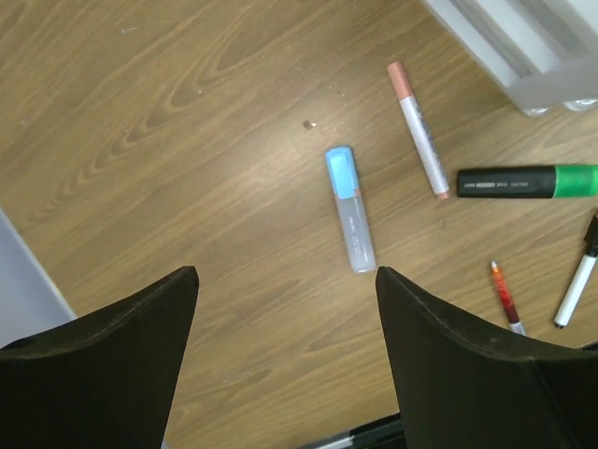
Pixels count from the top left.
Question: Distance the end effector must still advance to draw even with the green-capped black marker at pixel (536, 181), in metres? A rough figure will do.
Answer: 0.14 metres

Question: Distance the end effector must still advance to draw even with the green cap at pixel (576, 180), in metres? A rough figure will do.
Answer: 0.13 metres

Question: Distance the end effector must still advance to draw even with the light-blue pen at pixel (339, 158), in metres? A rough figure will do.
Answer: 0.17 metres

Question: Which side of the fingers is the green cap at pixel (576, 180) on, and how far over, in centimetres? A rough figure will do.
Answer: 23 centimetres right

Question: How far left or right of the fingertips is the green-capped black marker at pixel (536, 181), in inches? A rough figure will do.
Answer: 8 inches right

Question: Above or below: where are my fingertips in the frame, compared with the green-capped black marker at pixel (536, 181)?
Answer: Below

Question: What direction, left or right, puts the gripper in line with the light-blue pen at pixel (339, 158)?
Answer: Right

